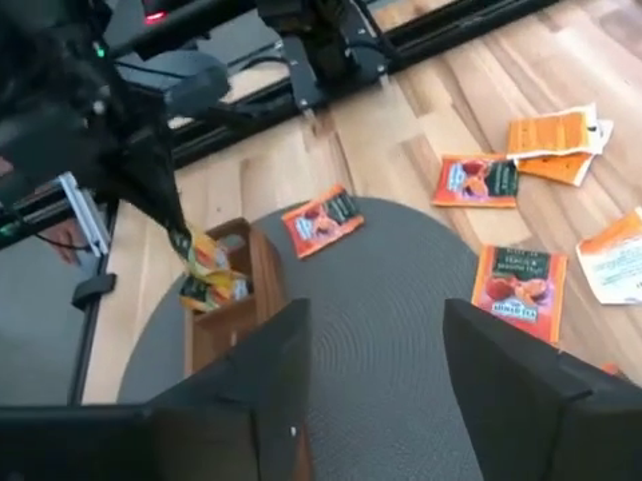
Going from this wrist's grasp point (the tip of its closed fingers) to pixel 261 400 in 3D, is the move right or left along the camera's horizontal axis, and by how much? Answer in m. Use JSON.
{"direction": "left", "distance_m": 0.024}

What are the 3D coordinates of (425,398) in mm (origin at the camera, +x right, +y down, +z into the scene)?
(79, 119, 319)

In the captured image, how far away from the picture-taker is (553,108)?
43.2cm

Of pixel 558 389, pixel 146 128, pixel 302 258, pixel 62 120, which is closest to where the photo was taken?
pixel 558 389

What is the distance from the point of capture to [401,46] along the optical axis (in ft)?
1.89

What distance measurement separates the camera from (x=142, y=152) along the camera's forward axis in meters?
0.32

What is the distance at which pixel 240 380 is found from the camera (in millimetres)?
64

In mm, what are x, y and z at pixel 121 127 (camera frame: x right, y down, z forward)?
(-139, -79, 308)

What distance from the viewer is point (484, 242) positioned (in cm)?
37.6

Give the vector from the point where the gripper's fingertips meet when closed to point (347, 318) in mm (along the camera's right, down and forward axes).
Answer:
(8, 50, 276)

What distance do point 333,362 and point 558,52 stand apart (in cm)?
42.3

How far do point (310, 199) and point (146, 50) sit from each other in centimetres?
60.6

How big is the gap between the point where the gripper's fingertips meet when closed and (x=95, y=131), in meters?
0.24

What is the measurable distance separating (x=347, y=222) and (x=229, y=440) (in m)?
0.40

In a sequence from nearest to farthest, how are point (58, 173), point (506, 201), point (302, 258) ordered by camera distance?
point (58, 173)
point (506, 201)
point (302, 258)

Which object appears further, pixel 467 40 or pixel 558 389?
pixel 467 40

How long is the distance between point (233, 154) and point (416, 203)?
28.8 cm

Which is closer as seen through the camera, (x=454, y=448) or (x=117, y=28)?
(x=454, y=448)

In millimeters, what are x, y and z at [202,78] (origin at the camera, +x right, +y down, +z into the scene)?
(-77, -107, 288)

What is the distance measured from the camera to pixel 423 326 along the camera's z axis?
0.35 metres

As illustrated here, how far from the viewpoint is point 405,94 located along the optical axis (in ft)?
1.76

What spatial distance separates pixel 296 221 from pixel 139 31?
0.63m

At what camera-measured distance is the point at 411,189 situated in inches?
17.46

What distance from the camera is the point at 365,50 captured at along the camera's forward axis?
1.830ft

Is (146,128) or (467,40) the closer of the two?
(146,128)

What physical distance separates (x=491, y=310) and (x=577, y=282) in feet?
0.23

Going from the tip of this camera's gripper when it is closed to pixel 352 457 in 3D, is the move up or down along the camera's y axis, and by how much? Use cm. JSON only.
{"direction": "down", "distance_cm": 14.1}
